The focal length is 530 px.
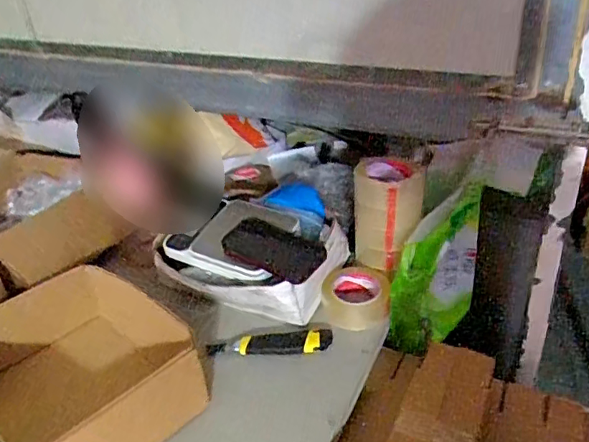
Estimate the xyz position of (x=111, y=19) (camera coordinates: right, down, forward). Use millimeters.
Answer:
(-371, -409, 1101)

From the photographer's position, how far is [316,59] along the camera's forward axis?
87.8 cm

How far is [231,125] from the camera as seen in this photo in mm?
1387

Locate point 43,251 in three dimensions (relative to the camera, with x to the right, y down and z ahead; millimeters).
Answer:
(-461, 56, 1004)

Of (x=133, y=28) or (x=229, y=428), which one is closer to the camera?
(x=229, y=428)

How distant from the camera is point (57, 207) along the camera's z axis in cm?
101.2

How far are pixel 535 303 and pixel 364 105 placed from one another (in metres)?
0.440

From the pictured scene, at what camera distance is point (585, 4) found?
0.613 metres

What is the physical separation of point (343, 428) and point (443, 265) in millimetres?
340

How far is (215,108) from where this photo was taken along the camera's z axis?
1109 mm

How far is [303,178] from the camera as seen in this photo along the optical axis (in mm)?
1181

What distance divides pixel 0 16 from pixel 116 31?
0.331 m

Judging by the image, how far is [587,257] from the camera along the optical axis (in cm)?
83.1

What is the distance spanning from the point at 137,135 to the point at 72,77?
0.596ft

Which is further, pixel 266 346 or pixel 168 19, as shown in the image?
pixel 168 19

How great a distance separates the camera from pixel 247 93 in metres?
1.015

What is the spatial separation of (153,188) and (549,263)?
0.935 meters

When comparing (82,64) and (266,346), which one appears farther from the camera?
(82,64)

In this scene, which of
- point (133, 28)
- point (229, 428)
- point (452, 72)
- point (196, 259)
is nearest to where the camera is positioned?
point (229, 428)

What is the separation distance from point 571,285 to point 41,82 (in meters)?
1.301

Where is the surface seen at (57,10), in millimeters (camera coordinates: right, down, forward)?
(-507, -452, 1169)

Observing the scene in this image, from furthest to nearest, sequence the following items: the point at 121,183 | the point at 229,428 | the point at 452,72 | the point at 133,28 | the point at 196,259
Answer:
the point at 121,183 > the point at 133,28 > the point at 196,259 > the point at 452,72 > the point at 229,428

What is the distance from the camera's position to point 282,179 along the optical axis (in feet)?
4.329
